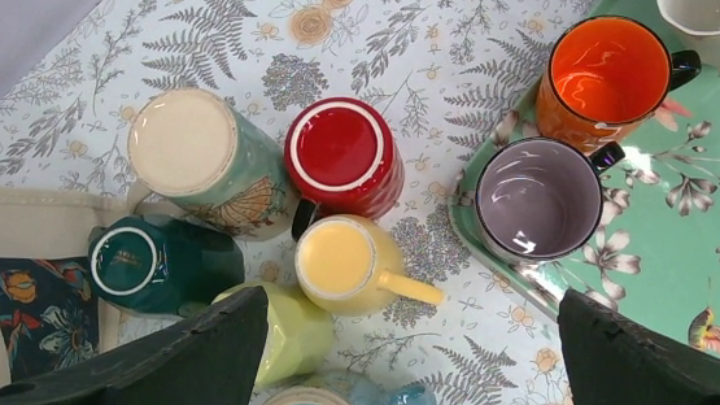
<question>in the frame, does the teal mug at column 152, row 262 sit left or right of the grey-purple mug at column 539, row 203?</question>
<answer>Left</answer>
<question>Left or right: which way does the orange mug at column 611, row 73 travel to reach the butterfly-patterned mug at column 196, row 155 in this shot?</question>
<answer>Left</answer>
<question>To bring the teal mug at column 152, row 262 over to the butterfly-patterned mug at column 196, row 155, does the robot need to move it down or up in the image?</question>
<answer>Up</answer>
